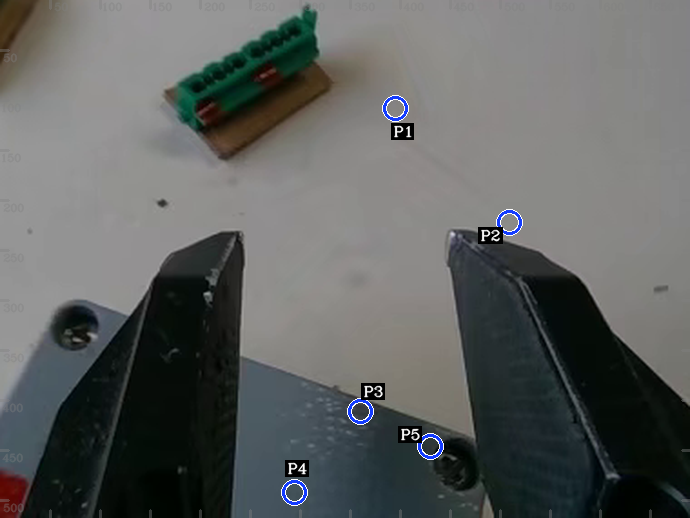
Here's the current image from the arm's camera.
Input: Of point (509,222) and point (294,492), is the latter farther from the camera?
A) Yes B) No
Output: B
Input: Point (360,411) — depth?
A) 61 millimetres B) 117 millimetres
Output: B
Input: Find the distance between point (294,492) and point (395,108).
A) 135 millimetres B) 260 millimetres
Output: A
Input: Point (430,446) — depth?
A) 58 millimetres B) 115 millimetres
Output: B
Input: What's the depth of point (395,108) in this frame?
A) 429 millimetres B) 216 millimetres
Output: B
